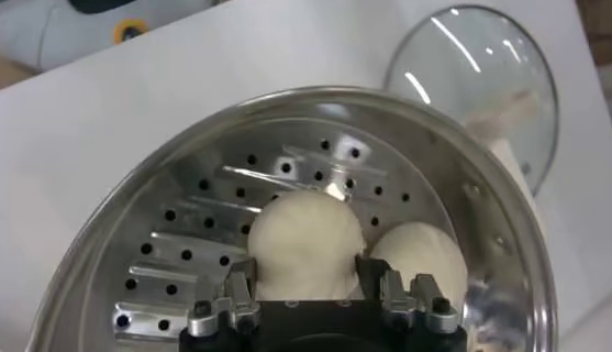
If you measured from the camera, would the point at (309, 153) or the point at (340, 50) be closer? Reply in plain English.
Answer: The point at (309, 153).
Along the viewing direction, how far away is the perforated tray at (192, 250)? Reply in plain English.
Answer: Estimated at 0.231 m.
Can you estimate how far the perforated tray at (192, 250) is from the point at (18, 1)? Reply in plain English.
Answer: roughly 0.826 m
